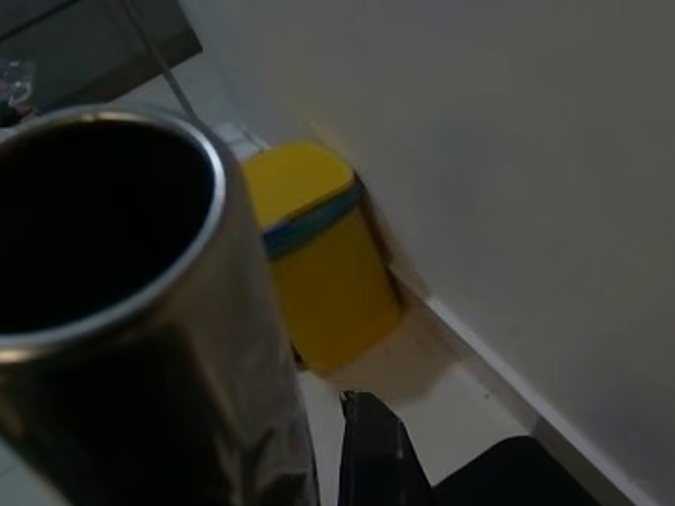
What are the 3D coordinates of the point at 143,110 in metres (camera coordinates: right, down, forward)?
(-0.016, -0.011, 0.064)

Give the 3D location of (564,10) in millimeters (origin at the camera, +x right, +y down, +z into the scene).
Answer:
(136, -145, 465)

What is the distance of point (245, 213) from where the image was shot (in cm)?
6.0

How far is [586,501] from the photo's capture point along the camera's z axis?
864 mm

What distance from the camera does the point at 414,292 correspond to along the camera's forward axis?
1.17 metres

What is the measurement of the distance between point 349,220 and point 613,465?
0.51 meters

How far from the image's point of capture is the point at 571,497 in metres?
0.87

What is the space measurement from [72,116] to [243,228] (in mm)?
18

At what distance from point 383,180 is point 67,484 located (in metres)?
0.96

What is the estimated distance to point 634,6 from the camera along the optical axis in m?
0.41

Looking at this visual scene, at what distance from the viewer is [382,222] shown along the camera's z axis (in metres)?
1.14

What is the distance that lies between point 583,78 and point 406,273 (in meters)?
0.72

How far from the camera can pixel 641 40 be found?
417mm

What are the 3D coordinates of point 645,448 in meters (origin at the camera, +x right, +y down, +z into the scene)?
(0.291, 0.184, 0.694)

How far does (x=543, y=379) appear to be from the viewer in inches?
34.22

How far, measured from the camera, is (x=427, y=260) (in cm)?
103.9
